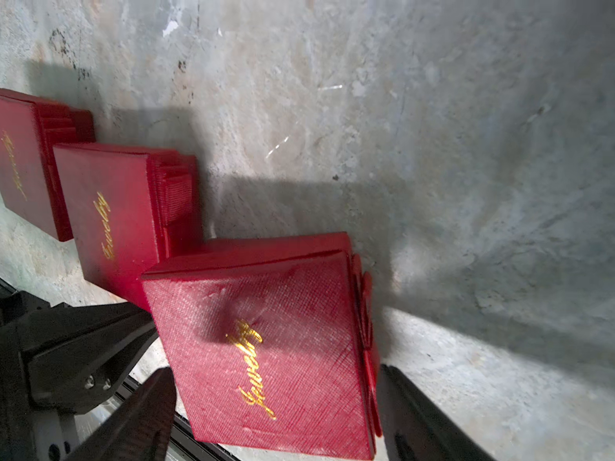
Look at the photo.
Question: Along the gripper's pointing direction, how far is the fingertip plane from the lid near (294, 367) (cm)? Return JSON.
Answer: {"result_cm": 1.0}

